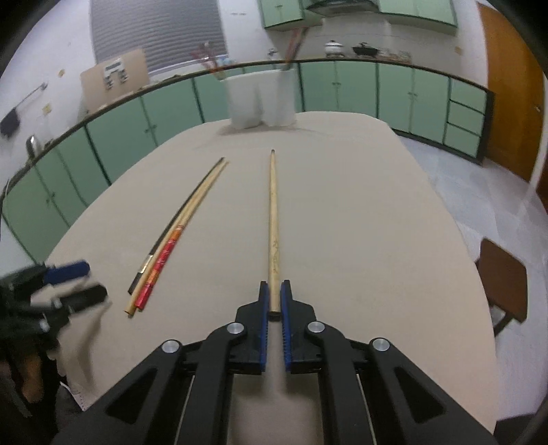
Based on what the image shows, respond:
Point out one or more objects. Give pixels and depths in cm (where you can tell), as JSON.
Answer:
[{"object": "single pale wooden chopstick", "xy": [273, 219], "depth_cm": 18.1}, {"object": "brown chair", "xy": [503, 277]}]

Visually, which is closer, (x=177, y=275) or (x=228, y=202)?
(x=177, y=275)

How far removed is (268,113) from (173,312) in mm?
403

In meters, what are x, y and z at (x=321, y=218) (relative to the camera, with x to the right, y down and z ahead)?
(0.041, -0.013, 0.178)

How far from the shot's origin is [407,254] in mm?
136

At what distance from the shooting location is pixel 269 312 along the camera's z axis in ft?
0.393

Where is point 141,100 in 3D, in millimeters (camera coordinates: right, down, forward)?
(-908, -914, 1013)

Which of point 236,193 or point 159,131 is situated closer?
point 236,193

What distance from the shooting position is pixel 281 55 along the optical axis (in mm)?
2130

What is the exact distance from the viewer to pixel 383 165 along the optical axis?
235mm

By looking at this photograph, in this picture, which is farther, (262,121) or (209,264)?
(262,121)

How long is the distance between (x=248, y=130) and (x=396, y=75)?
6.360ft

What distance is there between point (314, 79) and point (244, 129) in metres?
2.179

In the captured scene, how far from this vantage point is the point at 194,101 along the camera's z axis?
131.2 cm

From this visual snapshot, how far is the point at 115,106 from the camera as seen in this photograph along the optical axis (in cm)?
89.4

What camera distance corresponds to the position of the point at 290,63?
0.975ft

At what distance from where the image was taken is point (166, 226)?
7.95 inches

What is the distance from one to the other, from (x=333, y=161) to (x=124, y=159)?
1470 millimetres
